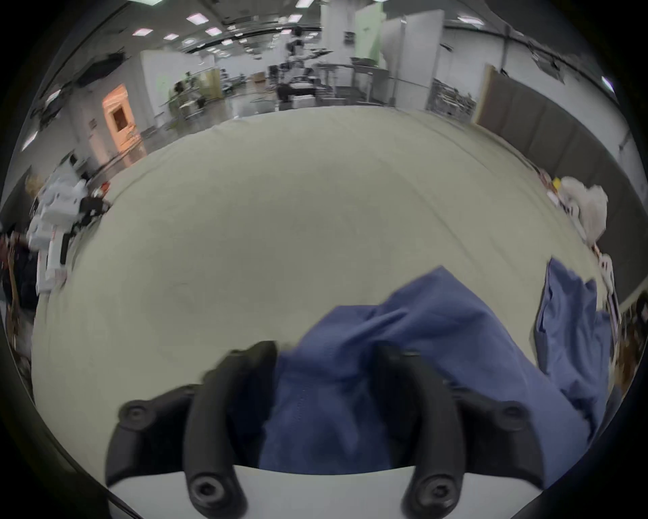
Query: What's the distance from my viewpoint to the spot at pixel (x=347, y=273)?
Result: ~5.4 inches.
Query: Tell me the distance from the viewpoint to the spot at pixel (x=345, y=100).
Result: ~98.4 inches.
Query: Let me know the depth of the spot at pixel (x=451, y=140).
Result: ~13.1 inches.
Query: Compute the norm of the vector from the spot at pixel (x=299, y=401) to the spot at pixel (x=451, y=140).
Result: ~21.3 inches.
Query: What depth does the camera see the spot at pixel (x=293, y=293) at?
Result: ~5.1 inches.
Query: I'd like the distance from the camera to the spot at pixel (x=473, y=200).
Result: ~7.7 inches.
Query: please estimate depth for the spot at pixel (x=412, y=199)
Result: ~7.4 inches.
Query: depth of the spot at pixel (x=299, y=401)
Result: ~3.4 inches.
